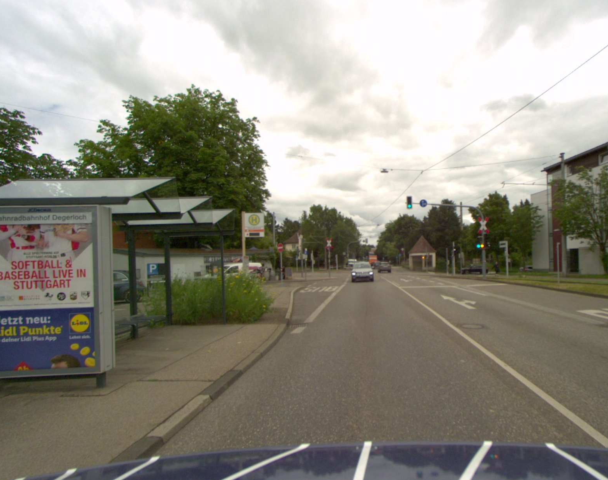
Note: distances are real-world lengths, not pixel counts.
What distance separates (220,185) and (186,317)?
77.2 feet

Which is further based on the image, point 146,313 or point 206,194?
point 206,194

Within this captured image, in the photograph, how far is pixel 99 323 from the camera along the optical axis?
4.74m

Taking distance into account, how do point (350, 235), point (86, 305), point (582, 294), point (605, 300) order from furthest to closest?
point (350, 235) → point (582, 294) → point (605, 300) → point (86, 305)

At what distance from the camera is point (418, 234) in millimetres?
62099

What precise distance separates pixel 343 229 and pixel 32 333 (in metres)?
67.8

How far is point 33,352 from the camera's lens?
4.71 meters

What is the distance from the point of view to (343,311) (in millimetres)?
12473

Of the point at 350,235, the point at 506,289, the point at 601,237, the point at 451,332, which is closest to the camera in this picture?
the point at 451,332

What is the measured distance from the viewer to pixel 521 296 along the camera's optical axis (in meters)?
13.8

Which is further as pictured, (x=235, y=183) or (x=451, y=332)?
(x=235, y=183)

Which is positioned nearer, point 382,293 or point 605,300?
point 605,300

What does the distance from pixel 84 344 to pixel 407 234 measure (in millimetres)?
73711

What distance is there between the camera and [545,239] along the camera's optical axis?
3721cm

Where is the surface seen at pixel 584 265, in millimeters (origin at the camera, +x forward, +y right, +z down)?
(28057, 25472, 2259)

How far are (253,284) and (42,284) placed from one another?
6578 mm

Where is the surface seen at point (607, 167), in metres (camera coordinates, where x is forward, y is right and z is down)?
(24.79, 24.25, -5.93)

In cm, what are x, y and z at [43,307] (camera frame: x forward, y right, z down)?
(475, -295, 82)

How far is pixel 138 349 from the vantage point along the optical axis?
7566 millimetres

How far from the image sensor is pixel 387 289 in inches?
799

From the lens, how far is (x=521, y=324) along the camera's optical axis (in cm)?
823

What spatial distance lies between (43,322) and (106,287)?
0.72 meters

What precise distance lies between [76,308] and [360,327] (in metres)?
6.25
